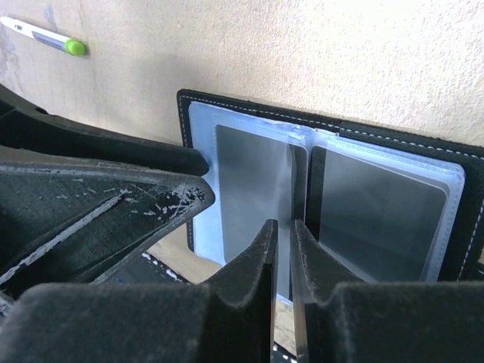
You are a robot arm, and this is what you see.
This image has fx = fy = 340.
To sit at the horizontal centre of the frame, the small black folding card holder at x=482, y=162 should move left.
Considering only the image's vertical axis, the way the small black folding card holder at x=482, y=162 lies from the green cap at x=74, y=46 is down.
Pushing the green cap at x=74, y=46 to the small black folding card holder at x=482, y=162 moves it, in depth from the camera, closer
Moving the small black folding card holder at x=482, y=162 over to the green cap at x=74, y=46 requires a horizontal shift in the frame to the left.
